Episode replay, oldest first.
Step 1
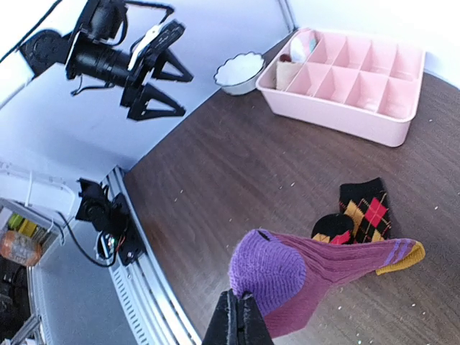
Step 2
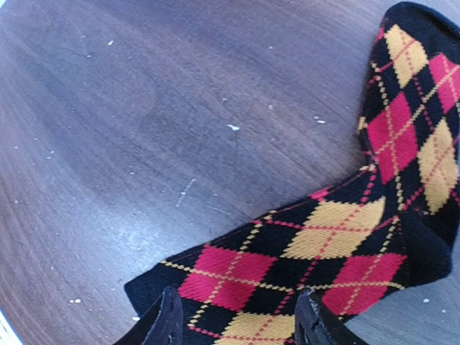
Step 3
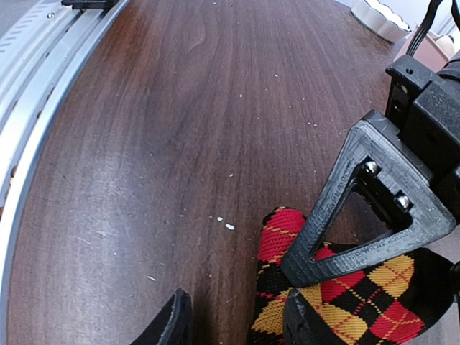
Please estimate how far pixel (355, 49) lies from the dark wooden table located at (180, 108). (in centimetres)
27.7 cm

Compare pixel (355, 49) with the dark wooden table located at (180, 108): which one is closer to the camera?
The dark wooden table located at (180, 108)

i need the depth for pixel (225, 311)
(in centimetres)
11.2 cm

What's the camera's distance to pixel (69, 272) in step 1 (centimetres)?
53.1 cm

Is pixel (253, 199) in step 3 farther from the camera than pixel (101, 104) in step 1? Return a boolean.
False

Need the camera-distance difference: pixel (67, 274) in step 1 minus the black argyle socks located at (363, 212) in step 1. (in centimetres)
20.1 cm

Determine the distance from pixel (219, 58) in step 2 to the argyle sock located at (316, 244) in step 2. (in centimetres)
11.8 cm

